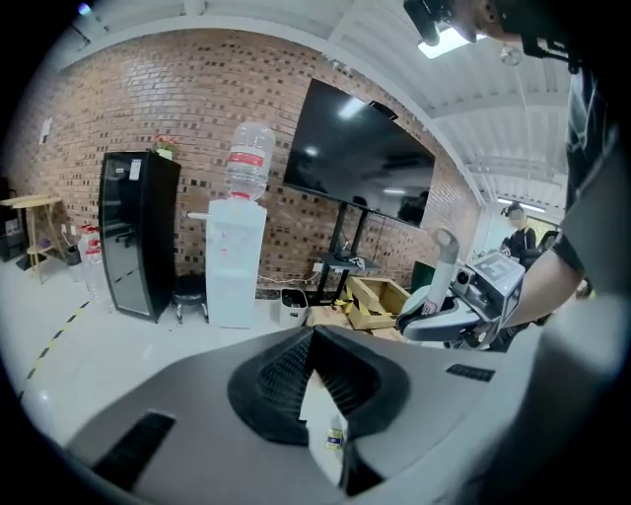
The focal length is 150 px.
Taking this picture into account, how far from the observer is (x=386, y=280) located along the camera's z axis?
3.795ft

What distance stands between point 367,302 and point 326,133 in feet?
3.478

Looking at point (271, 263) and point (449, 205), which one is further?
point (449, 205)

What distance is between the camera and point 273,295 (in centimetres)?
146.0

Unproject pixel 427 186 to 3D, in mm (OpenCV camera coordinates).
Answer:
(1073, -566, 1194)

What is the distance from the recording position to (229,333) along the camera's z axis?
90.3cm

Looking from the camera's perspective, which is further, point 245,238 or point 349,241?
point 349,241

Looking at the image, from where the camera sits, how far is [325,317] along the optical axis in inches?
36.28

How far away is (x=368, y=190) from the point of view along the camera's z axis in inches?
39.50

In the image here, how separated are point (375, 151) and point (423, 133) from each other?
61.72 inches

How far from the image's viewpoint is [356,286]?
3.167ft

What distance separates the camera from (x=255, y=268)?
2.868ft

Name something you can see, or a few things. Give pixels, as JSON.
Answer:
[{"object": "small label", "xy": [335, 437]}]

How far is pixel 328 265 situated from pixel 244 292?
0.580 m

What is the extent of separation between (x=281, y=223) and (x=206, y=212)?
0.631 meters

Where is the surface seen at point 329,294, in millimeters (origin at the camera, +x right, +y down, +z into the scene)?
(157, 593, 1730)

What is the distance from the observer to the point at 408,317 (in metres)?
0.167

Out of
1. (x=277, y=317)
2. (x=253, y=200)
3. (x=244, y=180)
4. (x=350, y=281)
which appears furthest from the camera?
(x=277, y=317)
